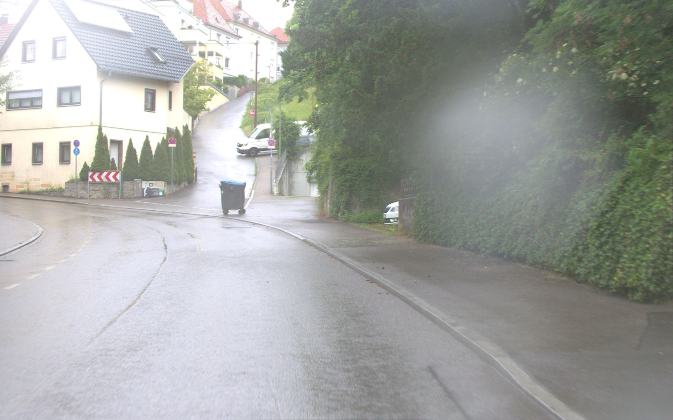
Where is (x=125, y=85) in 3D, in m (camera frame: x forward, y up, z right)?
(68.21, 6.76, -11.85)

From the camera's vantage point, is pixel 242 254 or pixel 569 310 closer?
pixel 569 310

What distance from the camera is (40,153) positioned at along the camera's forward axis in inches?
2756

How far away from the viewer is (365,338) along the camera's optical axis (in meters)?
12.4

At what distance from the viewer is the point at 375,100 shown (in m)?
25.0

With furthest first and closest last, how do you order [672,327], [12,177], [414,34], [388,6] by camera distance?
[12,177] > [388,6] > [414,34] > [672,327]

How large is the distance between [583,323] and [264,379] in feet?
14.6

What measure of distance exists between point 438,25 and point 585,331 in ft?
45.3

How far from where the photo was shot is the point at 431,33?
978 inches

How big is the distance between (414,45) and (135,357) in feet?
52.2

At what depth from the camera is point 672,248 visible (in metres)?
13.9

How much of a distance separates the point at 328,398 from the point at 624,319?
5.31 metres

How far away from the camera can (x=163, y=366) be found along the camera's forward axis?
10385mm

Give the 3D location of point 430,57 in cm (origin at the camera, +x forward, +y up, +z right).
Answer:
(2494, 306, 200)

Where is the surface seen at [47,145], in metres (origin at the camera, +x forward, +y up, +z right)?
(69.84, 3.47, -16.67)

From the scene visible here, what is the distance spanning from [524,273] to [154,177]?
47.5 metres

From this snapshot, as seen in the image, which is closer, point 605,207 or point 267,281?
point 605,207

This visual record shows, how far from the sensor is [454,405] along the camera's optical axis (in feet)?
28.4

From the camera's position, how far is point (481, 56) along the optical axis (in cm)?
2492

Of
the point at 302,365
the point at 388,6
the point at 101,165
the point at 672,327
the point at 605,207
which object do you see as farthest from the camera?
the point at 101,165

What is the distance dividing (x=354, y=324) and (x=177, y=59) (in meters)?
60.3

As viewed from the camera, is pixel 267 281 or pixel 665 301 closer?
pixel 665 301

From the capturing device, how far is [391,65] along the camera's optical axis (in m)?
25.4
